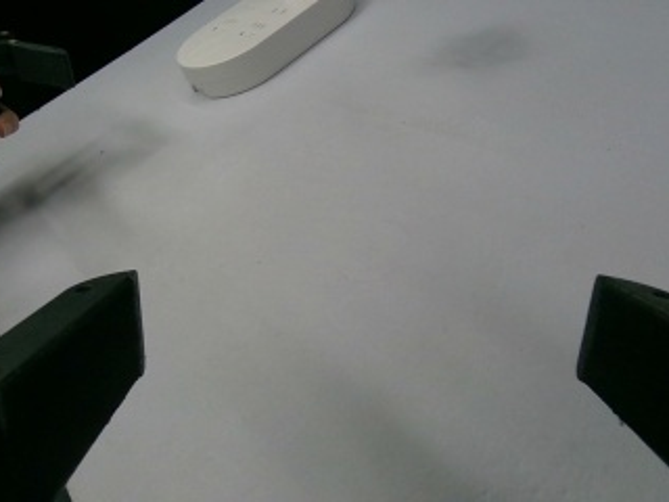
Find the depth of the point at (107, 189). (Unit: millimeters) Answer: 340 mm
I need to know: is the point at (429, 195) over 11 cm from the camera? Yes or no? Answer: yes
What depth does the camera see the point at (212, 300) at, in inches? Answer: 9.2 in
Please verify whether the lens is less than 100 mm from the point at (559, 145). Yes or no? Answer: no
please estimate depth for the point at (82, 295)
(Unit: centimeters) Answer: 7.8 cm
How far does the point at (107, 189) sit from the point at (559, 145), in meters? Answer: 0.306 m
